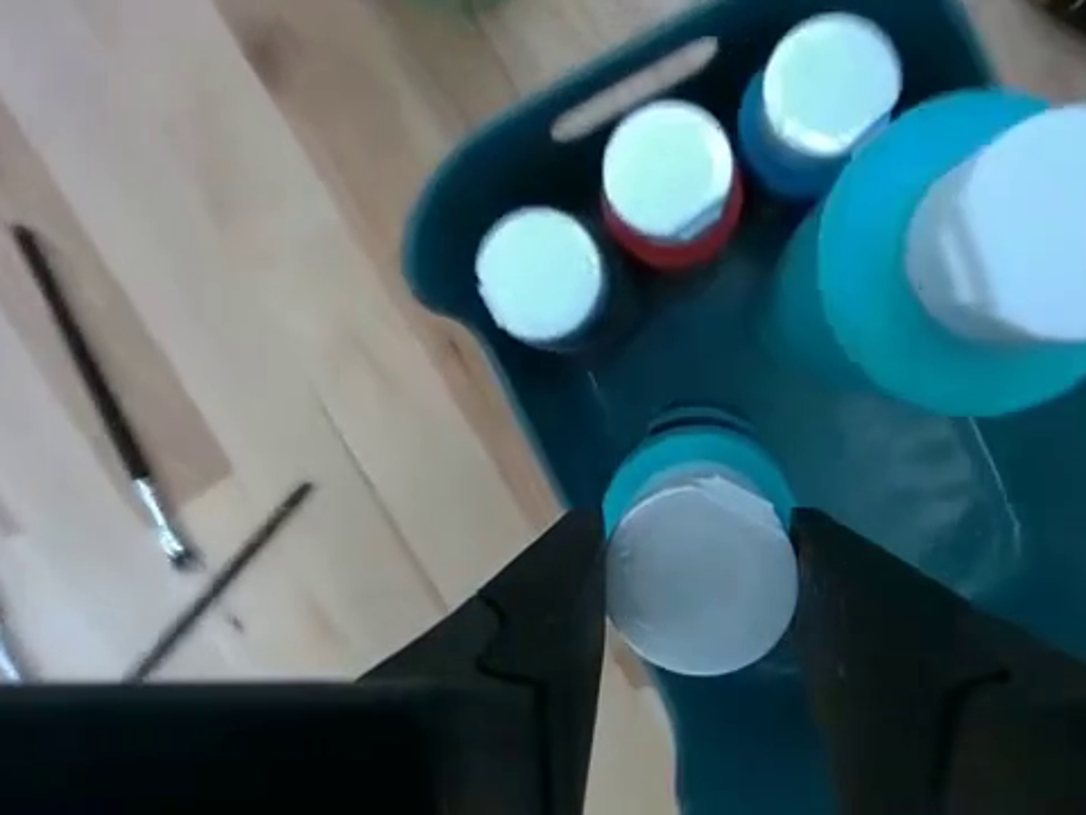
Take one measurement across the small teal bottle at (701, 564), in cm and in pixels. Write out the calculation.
Real size ≈ 3.9 cm
Edges: (695, 425), (706, 676)
Size in pixels = √((706 - 695)² + (676 - 425)²) = 251 px
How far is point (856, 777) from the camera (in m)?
0.080
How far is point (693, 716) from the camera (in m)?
0.221
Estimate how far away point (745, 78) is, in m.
0.201
